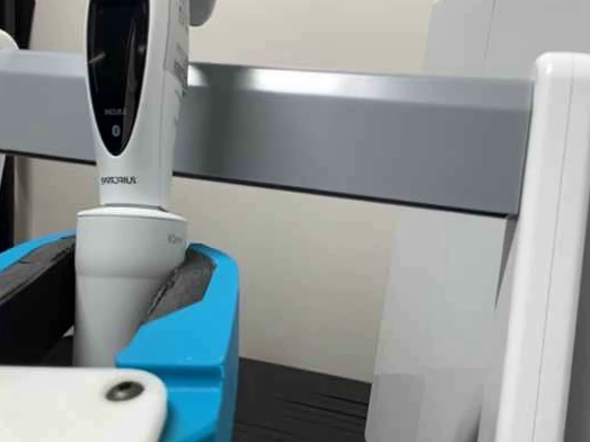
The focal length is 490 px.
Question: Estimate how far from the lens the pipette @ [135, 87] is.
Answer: I'd estimate 11.5 cm.

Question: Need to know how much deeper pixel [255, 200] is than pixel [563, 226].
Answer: It's 70.8 cm farther away.

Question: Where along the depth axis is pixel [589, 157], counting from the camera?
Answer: Somewhere near 17.4 cm.

